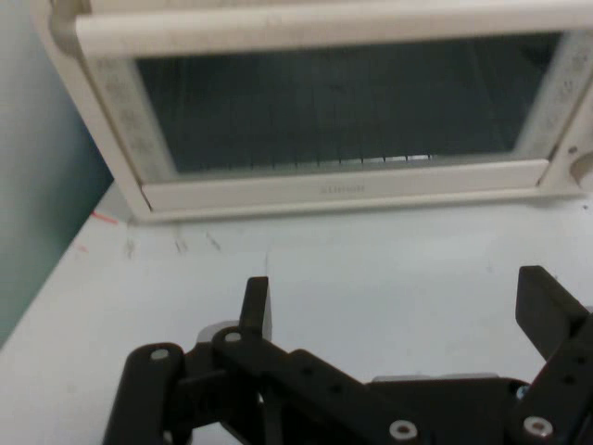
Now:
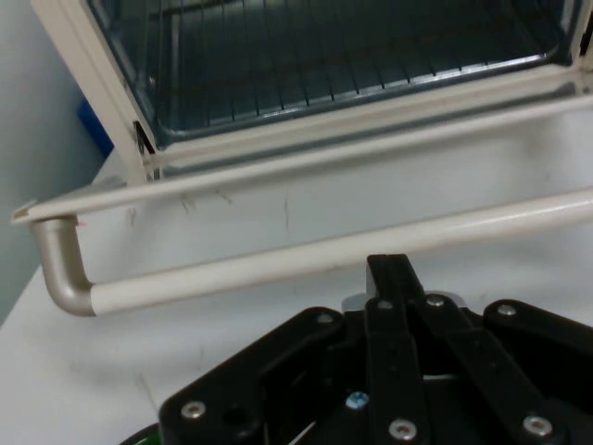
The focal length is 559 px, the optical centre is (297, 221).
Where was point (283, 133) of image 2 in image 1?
[272, 194]
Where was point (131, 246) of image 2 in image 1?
[126, 276]
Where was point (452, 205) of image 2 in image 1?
[408, 280]
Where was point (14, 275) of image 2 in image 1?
[15, 276]
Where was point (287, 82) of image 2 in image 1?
[281, 145]
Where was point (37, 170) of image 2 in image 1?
[42, 176]
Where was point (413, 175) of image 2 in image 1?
[380, 245]
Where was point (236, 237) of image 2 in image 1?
[220, 282]
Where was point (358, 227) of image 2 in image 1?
[326, 289]
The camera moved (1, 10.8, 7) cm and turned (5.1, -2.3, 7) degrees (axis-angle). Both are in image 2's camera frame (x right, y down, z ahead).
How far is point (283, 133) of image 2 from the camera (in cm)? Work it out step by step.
Same point in image 1: (272, 194)
Lens distortion: small
Corrected for the turn = (272, 194) rotated by (-5.1, 2.3, -7) degrees = (294, 246)
Disparity in y = 246 - 133 = 113 px
Pixels from centre = 246 - 221 = 25 px
Depth = (focal length * move down - pixels from centre * move ahead) / disparity = (559 * 10.8 - 25 * 7) / 113 = (6037.2 - 175) / 113 = 5862.2 / 113 = 51.9 cm
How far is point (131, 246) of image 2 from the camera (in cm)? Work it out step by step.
Same point in image 1: (126, 276)
Lens distortion: small
Corrected for the turn = (126, 276) rotated by (-5.1, 2.3, -7) degrees = (159, 345)
Disparity in y = 345 - 246 = 99 px
Pixels from centre = 345 - 221 = 124 px
Depth = (focal length * move down - pixels from centre * move ahead) / disparity = (559 * 10.8 - 124 * 7) / 99 = (6037.2 - 868) / 99 = 5169.2 / 99 = 52.2 cm
